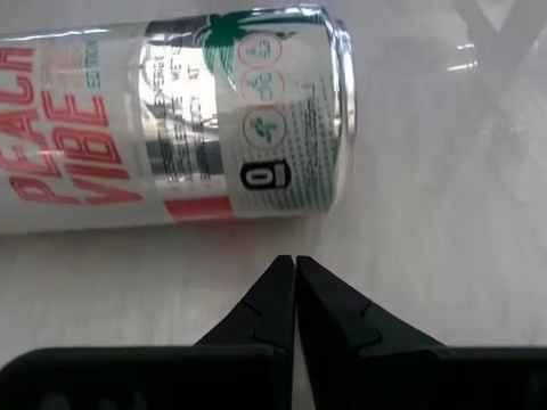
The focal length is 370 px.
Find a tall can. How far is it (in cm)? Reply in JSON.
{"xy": [170, 121], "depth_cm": 9.0}
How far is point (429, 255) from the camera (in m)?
0.121
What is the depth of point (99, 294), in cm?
12.6
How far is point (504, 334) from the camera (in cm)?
10.7
